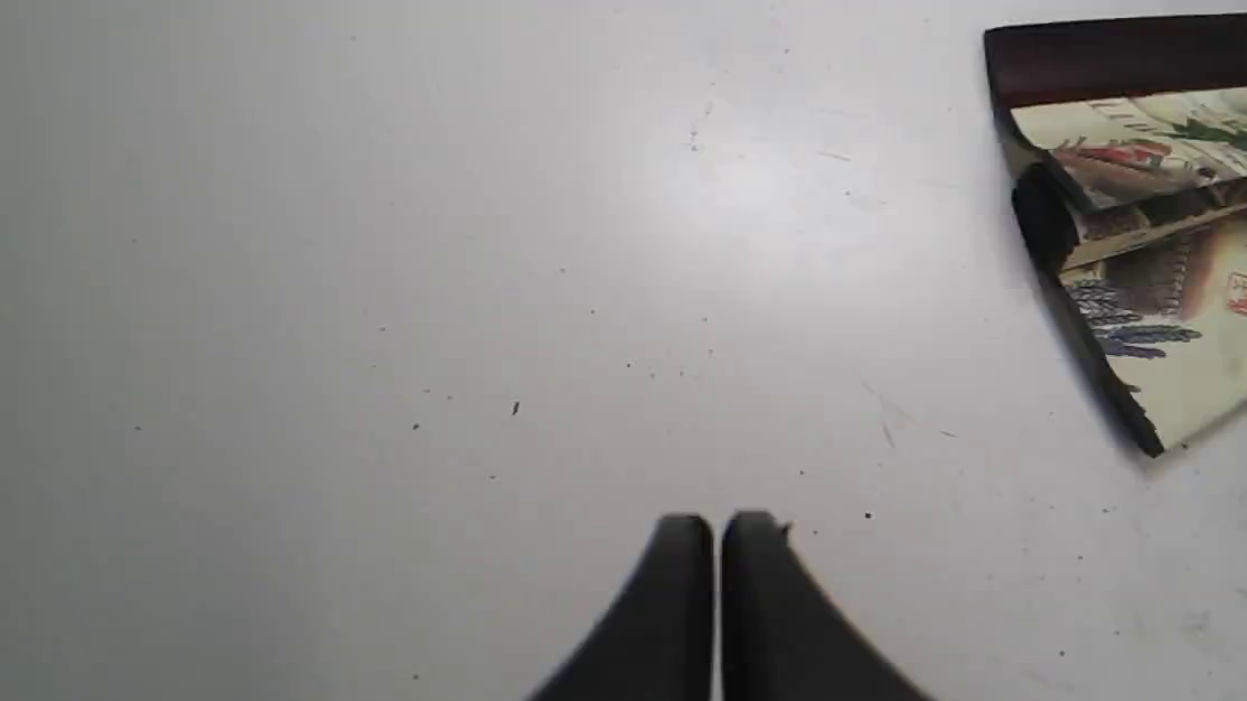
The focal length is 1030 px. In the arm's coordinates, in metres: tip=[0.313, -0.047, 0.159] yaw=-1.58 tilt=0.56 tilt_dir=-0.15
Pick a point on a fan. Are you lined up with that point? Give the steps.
Fan: pixel (1210, 258)
Going straight down, the gripper lands at: (669, 617)
Offset right in the picture ≈ 0.155 m
Offset up in the picture ≈ 0.102 m
Picture right, in the arm's axes = (cos(yaw), sin(yaw)) = (cos(-1.58), sin(-1.58)) = (-0.009, -1.000)
Picture up, in the arm's axes = (-sin(yaw), cos(yaw)) = (1.000, -0.009)
Move = offset right × picture right + offset up × picture up = 0.155 × (-0.009, -1.000) + 0.102 × (1.000, -0.009) = (0.101, -0.156) m
Target = tip + move = (0.313, -0.047) + (0.101, -0.156) = (0.414, -0.203) m
Distance to move = √(0.101² + (-0.156)²) = 0.186 m
Lined up (within 0.02 m)? 0.186 ≥ 0.02, so no
